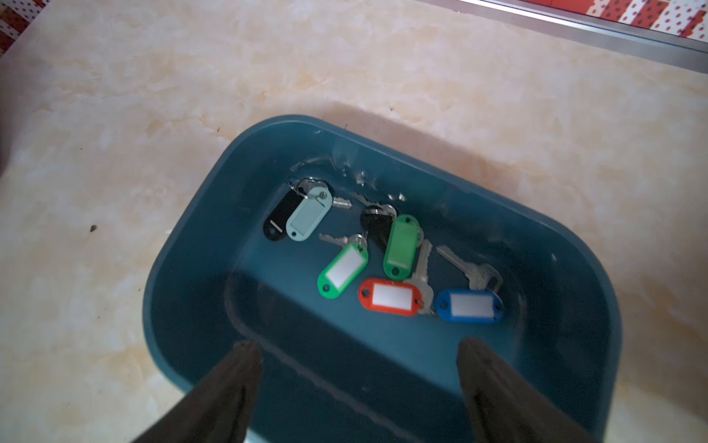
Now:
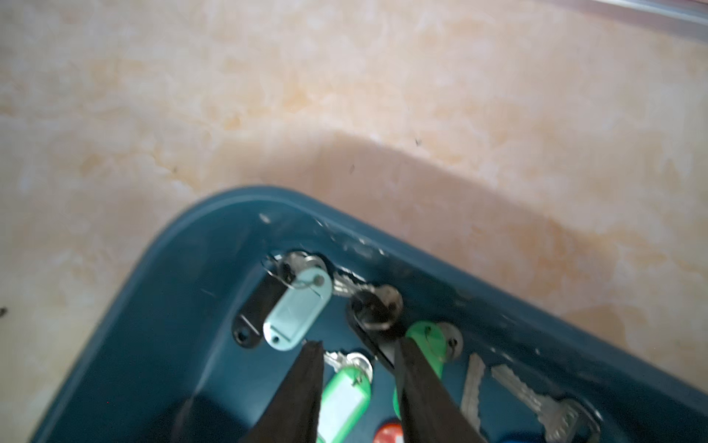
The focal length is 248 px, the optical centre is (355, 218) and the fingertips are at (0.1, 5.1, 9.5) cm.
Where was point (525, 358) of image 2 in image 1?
[459, 237]
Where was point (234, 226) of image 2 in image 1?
[272, 148]
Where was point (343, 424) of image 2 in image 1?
[348, 276]
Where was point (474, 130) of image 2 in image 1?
[430, 100]
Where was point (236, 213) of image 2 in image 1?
[277, 137]
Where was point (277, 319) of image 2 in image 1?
[295, 220]
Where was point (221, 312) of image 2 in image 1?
[252, 222]
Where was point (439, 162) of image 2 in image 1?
[406, 121]
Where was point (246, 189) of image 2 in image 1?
[285, 119]
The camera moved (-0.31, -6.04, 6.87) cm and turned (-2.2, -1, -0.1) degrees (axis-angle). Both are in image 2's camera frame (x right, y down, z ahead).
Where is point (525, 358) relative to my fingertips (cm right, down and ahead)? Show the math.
In image 1: (459, 237)
Lens distortion: small
With the camera's turn undone = (459, 237) rotated by (2.2, 1, 0.1) degrees = (464, 228)
Parallax in y = 228 - 358 = -130 px
Pixels from centre = 228 - 218 = 10 px
Depth = (focal length * move down - pixels from centre * move ahead) / parallax = (248 * (-6.04) - 10 * 6.87) / (-130) = (-1497.92 - 68.7) / (-130) = -1566.62 / (-130) = 12.1 cm
Right of the camera: about 8.3 cm
Down from the camera: about 6.4 cm
Offset = (right, down, depth) - fingertips = (8.3, 6.4, 12.1) - (0.1, 5.1, 9.5) = (8.2, 1.3, 2.6) cm
Would closing now pinch that exact spot? no
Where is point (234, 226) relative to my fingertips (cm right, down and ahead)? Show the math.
In image 1: (272, 148)
Lens distortion: small, but non-square pixels can throw off triangulation
Depth by eye: about 11.7 cm
Right of the camera = (x - centre x) * depth / focal length = (234 - 355) * 11.7 / 248 = -5.7 cm
Down from the camera = (y - centre y) * depth / focal length = (226 - 218) * 11.7 / 248 = 0.4 cm
Offset = (right, down, depth) - fingertips = (-5.7, 0.4, 11.7) - (0.1, 5.1, 9.5) = (-5.8, -4.7, 2.2) cm
Would closing now pinch that exact spot? no
